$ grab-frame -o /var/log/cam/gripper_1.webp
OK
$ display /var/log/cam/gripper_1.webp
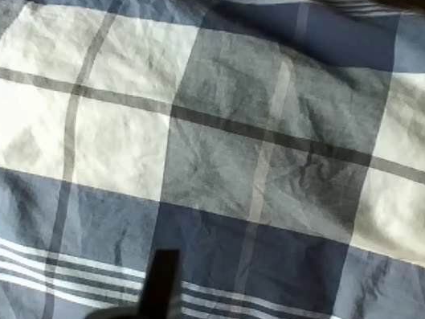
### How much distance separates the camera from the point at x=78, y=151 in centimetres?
48.2

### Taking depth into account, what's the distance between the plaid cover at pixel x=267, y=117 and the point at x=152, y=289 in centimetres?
33.3

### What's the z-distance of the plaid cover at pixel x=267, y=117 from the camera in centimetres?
45.4

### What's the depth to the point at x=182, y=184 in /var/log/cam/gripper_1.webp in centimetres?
47.1

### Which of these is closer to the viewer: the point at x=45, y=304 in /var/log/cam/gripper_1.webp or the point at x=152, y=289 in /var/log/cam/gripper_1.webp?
point at x=152, y=289 in /var/log/cam/gripper_1.webp

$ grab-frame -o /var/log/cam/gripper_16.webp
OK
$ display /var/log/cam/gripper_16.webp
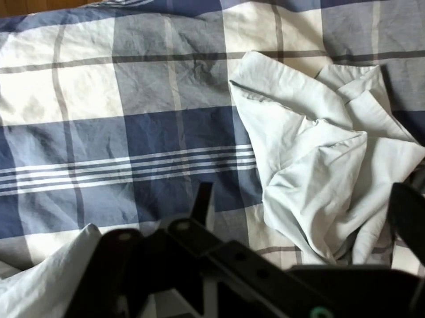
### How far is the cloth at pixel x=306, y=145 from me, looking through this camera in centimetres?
44.6

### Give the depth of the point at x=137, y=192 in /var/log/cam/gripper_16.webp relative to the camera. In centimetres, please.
47.9

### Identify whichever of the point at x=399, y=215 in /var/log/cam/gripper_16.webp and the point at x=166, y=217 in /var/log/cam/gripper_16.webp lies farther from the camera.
point at x=166, y=217 in /var/log/cam/gripper_16.webp

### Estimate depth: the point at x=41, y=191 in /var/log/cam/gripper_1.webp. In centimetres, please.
49.0

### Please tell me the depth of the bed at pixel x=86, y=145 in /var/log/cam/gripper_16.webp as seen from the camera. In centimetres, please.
47.7

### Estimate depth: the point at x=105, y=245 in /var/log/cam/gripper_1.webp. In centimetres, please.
48.5

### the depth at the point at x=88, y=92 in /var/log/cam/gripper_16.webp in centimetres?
47.0

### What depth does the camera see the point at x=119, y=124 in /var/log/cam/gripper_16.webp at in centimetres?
47.8

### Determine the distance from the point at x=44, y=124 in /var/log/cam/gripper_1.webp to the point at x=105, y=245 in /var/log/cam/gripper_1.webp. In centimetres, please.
11.0

